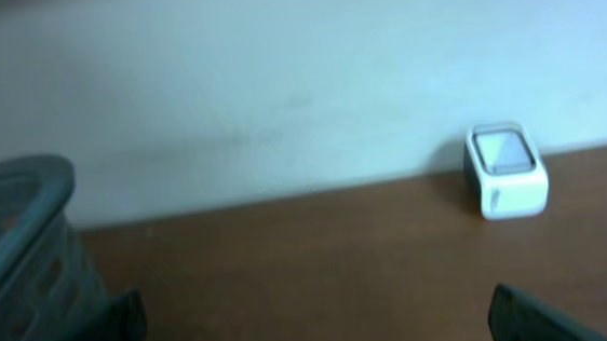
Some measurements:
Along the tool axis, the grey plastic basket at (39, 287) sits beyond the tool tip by 3.6 inches.
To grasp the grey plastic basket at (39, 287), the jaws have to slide left.
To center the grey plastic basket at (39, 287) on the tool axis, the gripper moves 6.7 inches left and 3.2 inches down.
